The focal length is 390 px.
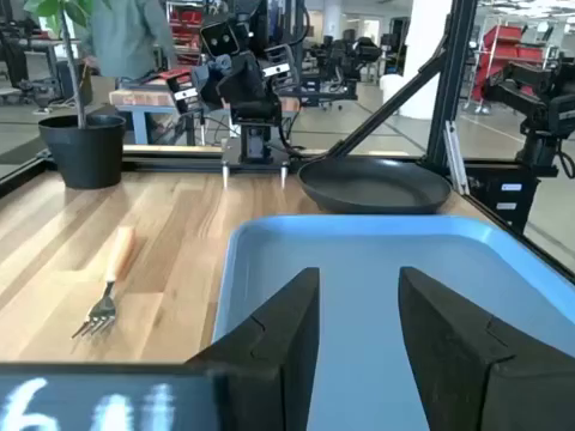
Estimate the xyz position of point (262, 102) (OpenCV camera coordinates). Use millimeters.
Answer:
(-41, -198, 688)

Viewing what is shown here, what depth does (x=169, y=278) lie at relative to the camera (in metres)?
0.425

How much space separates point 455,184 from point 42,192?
685 mm

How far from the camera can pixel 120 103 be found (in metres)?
1.672

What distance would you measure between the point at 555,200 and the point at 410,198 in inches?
116.40

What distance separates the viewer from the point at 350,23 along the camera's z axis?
4.315 meters

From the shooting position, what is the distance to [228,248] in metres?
0.448

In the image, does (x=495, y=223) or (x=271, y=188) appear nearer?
(x=495, y=223)

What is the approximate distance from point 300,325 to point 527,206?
2.846 ft

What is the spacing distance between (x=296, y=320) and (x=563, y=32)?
5.179 metres

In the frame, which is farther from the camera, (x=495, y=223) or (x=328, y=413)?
(x=495, y=223)

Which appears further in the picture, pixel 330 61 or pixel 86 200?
pixel 330 61

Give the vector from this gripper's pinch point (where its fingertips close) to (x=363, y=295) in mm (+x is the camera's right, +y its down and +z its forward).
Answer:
(58, 63, 289)

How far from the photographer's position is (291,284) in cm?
9.3

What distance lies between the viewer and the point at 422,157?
752 mm

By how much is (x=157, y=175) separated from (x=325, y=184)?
0.301 metres

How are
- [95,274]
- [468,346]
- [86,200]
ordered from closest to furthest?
[468,346]
[95,274]
[86,200]

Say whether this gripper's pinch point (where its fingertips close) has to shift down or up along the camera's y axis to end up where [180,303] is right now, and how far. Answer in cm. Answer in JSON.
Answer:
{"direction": "down", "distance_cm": 6.5}

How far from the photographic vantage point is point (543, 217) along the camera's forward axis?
2.591m

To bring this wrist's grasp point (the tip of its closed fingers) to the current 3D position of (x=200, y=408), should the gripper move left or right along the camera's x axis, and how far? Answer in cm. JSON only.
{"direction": "left", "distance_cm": 3.0}

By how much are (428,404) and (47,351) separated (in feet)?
1.107

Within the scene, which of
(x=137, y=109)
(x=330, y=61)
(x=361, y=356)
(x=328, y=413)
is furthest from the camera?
(x=330, y=61)

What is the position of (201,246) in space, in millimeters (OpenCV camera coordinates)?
(-103, 38, 489)

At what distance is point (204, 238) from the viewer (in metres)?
0.505

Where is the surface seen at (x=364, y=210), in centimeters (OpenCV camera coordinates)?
(11.1, -0.8, 54.5)

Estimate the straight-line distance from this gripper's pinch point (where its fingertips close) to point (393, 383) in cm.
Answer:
22.2

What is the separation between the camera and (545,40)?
391.5 centimetres
